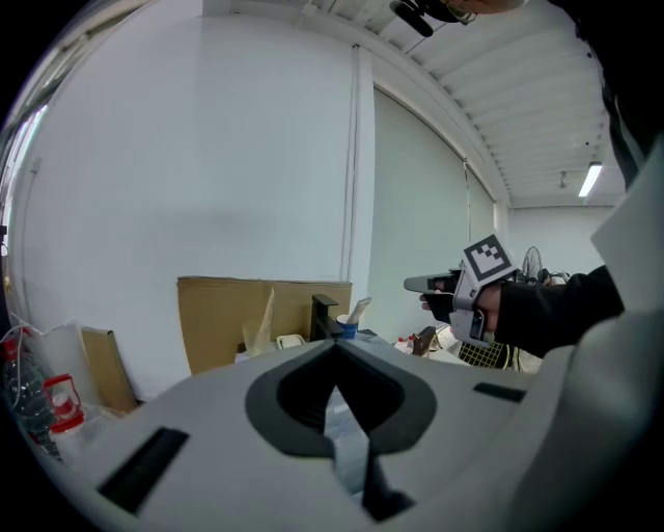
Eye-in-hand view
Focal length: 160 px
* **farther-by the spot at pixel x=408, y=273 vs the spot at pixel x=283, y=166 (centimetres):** 52.9
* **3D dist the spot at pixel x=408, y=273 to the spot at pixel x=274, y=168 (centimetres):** 99.2
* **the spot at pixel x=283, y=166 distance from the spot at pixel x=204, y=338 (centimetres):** 64.7
